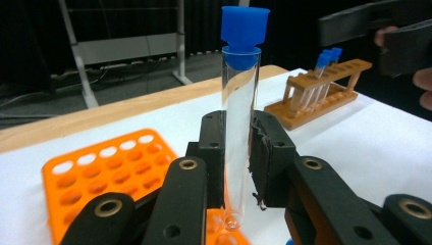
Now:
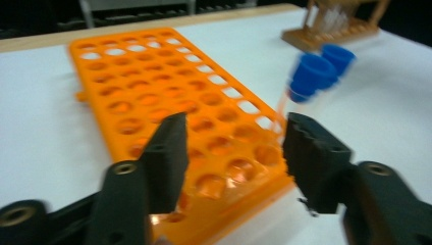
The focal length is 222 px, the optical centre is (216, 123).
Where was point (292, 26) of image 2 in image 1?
[274, 95]
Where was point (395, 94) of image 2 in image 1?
[378, 177]
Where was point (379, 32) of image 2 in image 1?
[357, 95]
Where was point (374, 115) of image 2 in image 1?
hidden
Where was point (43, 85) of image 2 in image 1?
[15, 199]
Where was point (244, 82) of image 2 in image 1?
hidden
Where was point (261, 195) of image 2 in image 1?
out of view
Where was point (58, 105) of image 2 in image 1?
[27, 228]
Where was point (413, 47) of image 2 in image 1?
[390, 112]
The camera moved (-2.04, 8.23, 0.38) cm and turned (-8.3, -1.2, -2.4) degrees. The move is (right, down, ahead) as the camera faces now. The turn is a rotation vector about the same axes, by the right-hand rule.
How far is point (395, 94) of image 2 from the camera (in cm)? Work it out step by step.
Same point in image 1: (378, 177)
Lens distortion: small
With the camera's turn undone = (378, 177) rotated by (8.3, 1.2, 2.4) degrees = (379, 151)
Disparity in y = 151 - 94 = 57 px
Pixels from centre = 151 - 123 = 28 px
Depth = (focal length * move down - pixels from centre * move ahead) / disparity = (222 * 8.23 - 28 * 0.38) / 57 = (1827.06 - 10.64) / 57 = 1816.42 / 57 = 31.9 cm
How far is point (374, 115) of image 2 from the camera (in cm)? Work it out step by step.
Same point in image 1: hidden, so can't triangulate
Depth by eye ≈ 27.1 cm
